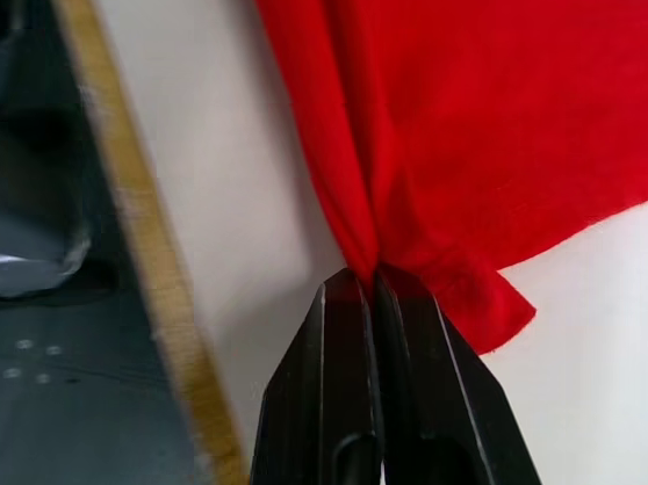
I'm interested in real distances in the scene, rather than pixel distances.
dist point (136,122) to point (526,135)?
Roughly 9.8 cm
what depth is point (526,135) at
Roughly 11.7 cm
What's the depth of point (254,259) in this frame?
Roughly 10.3 cm
